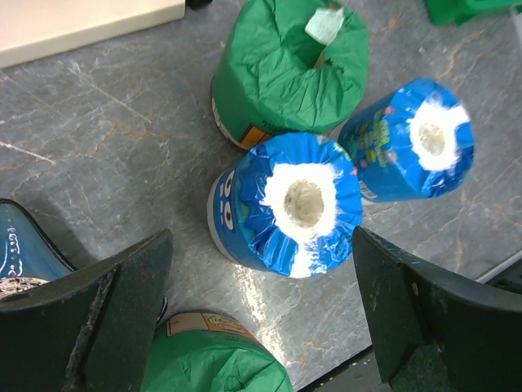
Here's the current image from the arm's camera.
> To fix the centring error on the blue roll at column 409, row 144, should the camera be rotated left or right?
right
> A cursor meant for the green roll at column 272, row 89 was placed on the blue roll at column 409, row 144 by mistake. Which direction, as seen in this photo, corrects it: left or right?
left
